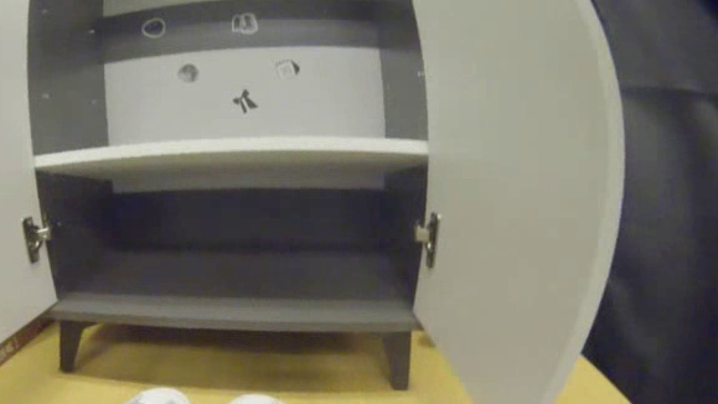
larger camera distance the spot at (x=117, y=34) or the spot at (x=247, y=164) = spot at (x=117, y=34)
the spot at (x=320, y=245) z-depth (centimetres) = 67.2
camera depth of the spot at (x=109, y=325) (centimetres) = 53.4
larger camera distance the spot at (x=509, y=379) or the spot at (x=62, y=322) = spot at (x=62, y=322)
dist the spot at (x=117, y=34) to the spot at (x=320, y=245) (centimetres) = 58.3
